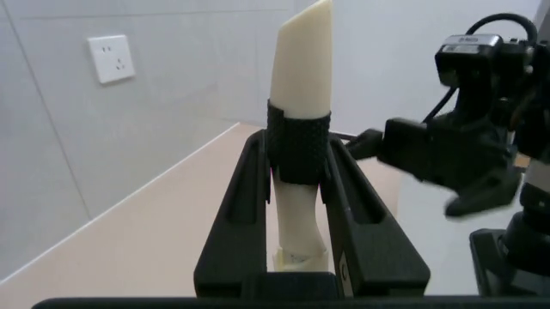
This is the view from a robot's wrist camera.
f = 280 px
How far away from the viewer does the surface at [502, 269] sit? Around 44.8 centimeters.
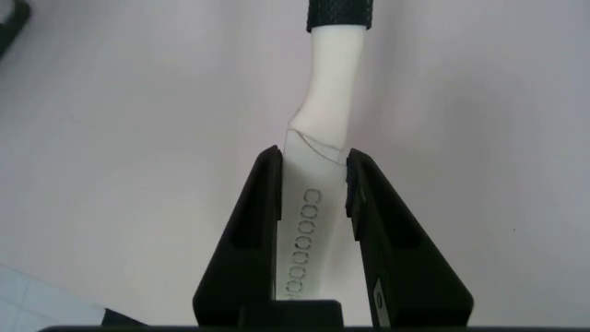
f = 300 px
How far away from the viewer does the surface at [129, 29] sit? Around 18.0 centimeters.
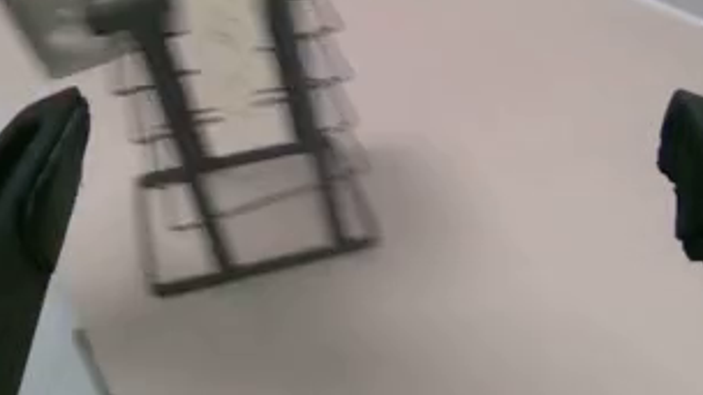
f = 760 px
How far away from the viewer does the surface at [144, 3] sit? Around 35.8 centimeters.
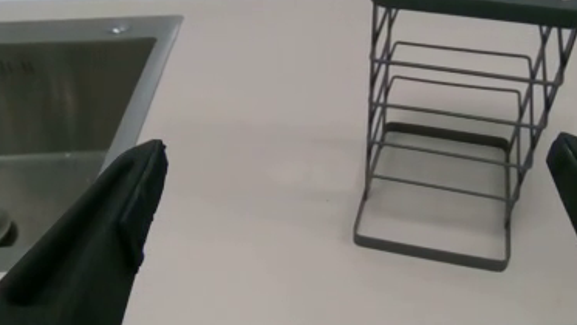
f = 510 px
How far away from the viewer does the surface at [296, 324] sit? Around 32.4 centimeters.
